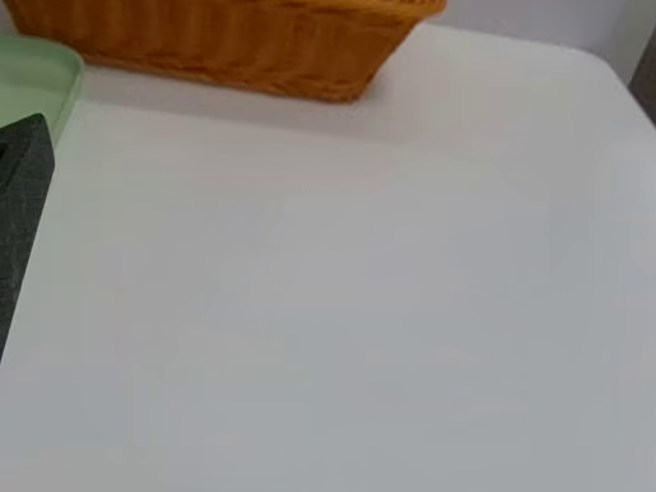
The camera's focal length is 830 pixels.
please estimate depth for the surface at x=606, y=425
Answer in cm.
About 36.7cm from the camera.
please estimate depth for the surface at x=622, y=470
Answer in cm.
About 34.9cm from the camera.
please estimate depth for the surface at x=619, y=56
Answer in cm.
About 72.7cm from the camera.
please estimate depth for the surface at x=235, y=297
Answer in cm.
About 38.0cm from the camera.
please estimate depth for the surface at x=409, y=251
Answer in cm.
About 43.4cm from the camera.
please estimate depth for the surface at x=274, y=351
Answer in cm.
About 36.1cm from the camera.
